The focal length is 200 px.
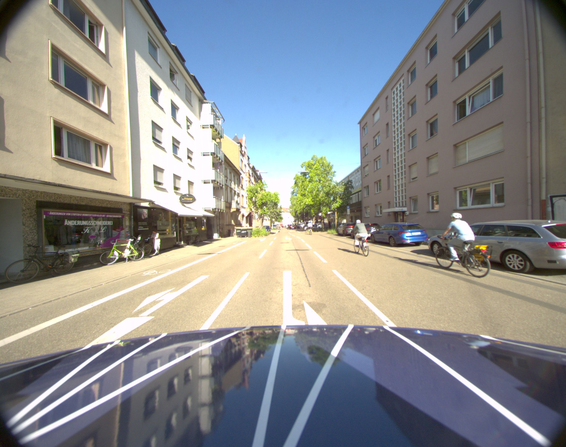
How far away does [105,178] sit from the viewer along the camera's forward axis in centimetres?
917

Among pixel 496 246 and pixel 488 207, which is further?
pixel 488 207

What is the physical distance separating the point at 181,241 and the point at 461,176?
872 inches

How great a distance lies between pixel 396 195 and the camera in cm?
1996

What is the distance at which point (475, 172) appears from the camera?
1128cm

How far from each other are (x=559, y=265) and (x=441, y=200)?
1028 centimetres

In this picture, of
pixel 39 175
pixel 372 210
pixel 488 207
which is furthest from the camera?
pixel 372 210

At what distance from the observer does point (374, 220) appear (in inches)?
971

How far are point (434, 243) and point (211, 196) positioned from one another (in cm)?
1796

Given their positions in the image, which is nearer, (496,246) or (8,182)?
(8,182)

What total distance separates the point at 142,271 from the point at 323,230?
31.2 m

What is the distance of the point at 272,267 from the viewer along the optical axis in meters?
7.88

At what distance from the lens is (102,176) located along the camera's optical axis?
9042 millimetres

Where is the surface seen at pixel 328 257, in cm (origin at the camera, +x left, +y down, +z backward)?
(-217, 154, -973)

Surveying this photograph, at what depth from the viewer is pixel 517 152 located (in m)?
9.23

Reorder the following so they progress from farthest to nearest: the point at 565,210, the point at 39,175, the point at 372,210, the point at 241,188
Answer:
1. the point at 241,188
2. the point at 372,210
3. the point at 565,210
4. the point at 39,175

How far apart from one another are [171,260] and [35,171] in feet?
19.2

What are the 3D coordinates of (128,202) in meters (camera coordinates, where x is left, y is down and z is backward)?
(7.24, -1.10, -9.23)

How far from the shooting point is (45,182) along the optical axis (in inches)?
270

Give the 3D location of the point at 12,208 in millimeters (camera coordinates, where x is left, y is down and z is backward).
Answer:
(8390, -536, -6142)

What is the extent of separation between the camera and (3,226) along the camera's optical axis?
6.12 meters

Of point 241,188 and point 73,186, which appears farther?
point 241,188

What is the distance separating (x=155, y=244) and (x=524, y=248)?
15.3 meters
